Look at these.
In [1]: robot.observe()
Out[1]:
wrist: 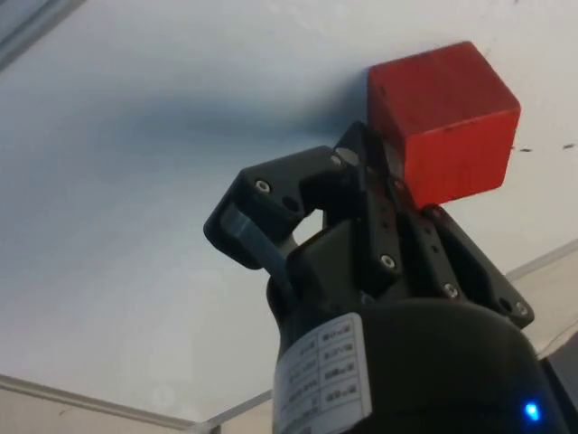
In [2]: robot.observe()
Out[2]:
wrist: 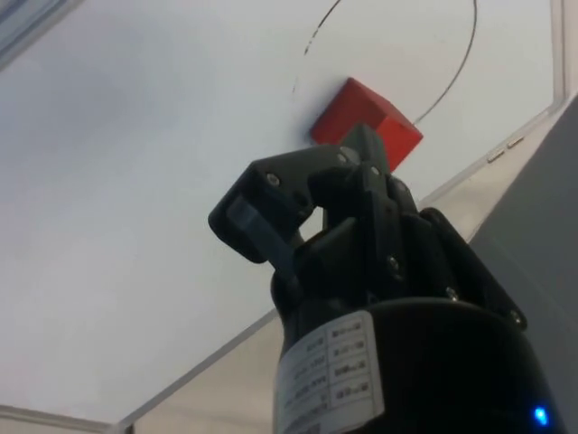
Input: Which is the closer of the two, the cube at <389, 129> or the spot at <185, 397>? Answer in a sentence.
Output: Of the cube at <389, 129> and the spot at <185, 397>, the shallower in depth is the cube at <389, 129>.
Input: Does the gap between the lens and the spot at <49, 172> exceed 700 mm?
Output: nope
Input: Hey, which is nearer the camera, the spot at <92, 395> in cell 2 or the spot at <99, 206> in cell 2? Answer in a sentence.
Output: Weighing the spot at <92, 395> in cell 2 against the spot at <99, 206> in cell 2 for camera distance, the nearer is the spot at <99, 206> in cell 2.
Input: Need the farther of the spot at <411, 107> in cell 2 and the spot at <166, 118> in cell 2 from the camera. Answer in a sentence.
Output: In terms of distance to the camera, between the spot at <411, 107> in cell 2 and the spot at <166, 118> in cell 2 the larger belongs to the spot at <411, 107> in cell 2.
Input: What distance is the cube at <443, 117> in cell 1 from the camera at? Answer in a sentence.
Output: The camera depth at the cube at <443, 117> in cell 1 is 221 mm.
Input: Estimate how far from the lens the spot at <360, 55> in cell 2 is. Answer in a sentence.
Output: The camera sees the spot at <360, 55> in cell 2 at a depth of 384 mm.
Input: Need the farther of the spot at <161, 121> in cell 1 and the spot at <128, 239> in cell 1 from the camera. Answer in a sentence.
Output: Between the spot at <161, 121> in cell 1 and the spot at <128, 239> in cell 1, the greater distance from the camera belongs to the spot at <128, 239> in cell 1.
